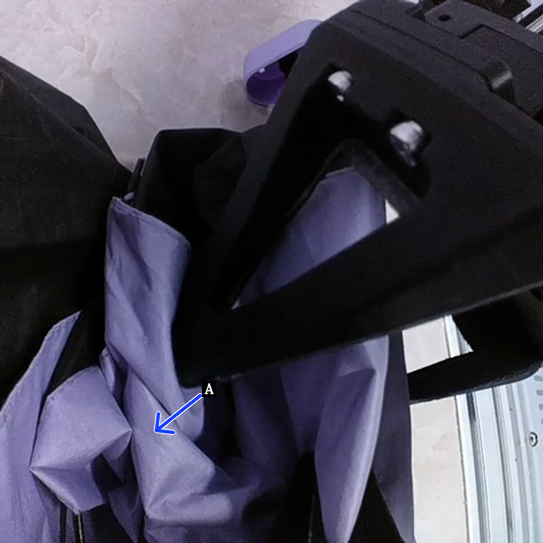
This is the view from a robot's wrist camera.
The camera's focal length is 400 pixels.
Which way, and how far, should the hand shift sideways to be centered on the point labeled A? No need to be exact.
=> That's 4 centimetres to the left.
